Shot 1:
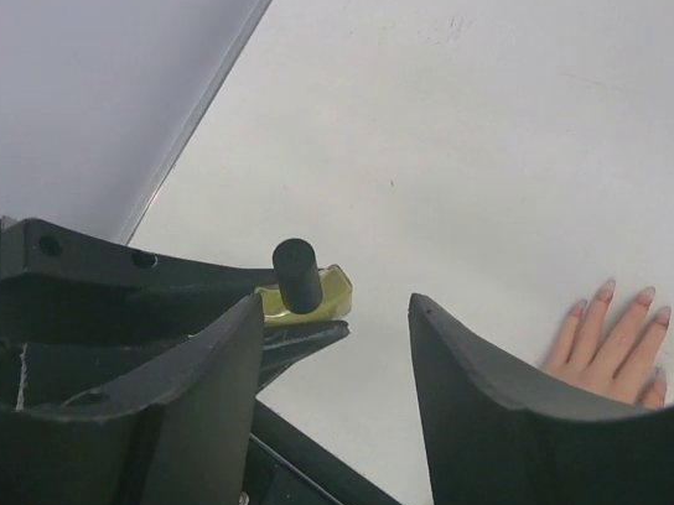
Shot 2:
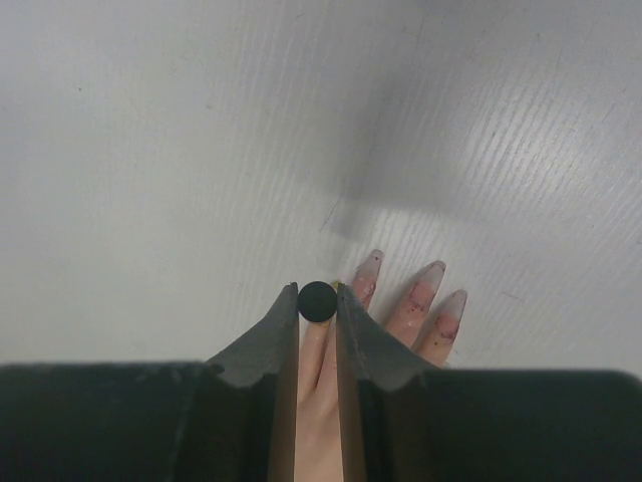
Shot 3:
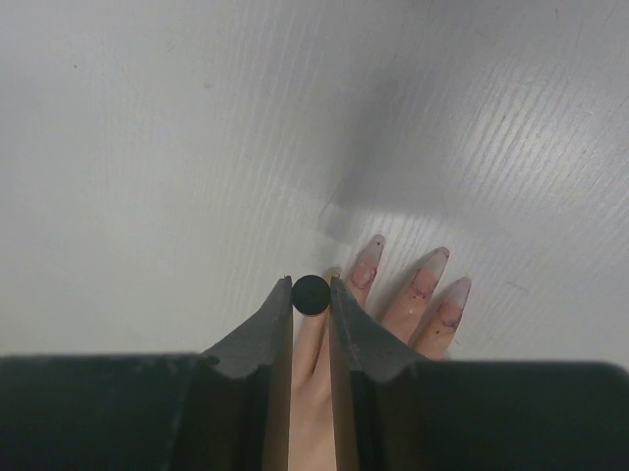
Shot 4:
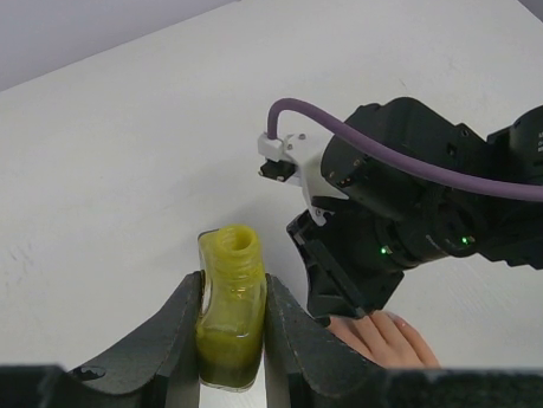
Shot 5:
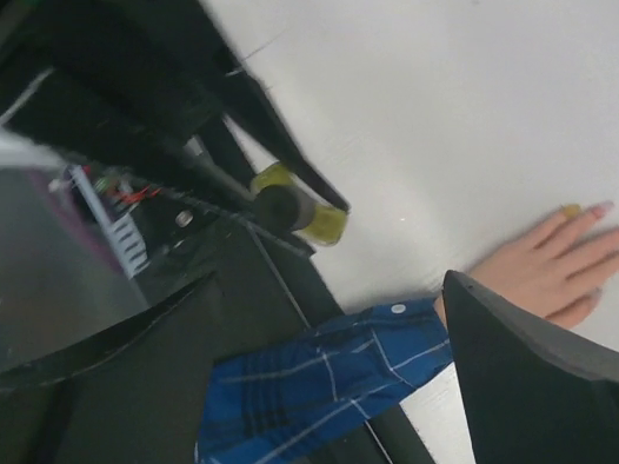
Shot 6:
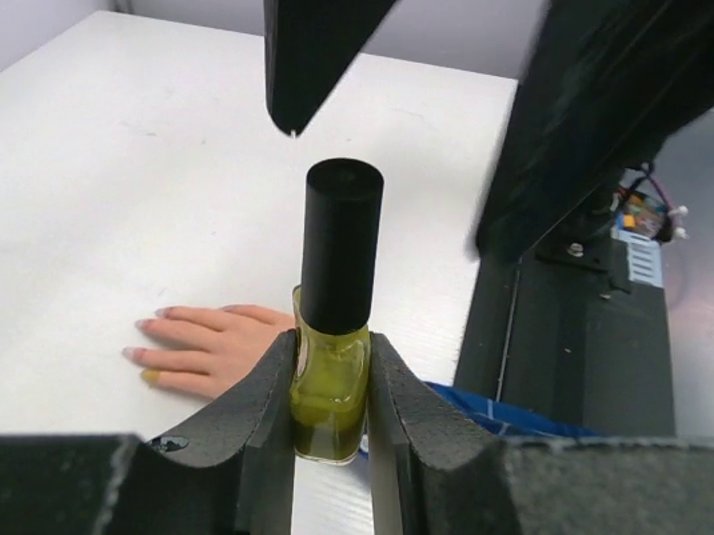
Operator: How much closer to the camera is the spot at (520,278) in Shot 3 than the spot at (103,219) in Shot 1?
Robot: 48.7 centimeters
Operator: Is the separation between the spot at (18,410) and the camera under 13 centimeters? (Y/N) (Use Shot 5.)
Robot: Y
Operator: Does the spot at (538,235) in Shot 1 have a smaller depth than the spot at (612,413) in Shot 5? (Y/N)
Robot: N
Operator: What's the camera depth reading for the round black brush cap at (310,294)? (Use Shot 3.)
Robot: 13.6 centimeters
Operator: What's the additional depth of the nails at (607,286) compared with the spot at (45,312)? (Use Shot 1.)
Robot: 25.7 centimeters
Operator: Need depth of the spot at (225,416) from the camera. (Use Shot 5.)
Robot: 39.9 centimeters
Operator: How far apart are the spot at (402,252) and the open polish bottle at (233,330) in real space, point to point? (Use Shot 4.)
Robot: 24.1 centimeters
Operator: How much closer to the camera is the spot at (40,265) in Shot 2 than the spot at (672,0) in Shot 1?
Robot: 20.1 centimeters
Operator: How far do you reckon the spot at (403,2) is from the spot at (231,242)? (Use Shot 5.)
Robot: 29.3 centimeters
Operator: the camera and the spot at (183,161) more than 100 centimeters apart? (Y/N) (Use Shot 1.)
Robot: N
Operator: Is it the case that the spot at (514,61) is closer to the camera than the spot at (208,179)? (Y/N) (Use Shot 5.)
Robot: N
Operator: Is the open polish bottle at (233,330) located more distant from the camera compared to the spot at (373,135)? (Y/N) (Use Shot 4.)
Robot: N
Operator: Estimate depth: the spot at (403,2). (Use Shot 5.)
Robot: 44.8 centimeters
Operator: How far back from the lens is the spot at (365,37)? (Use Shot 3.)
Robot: 15.0 centimeters
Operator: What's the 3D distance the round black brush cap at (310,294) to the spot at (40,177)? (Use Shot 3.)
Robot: 19.8 centimeters
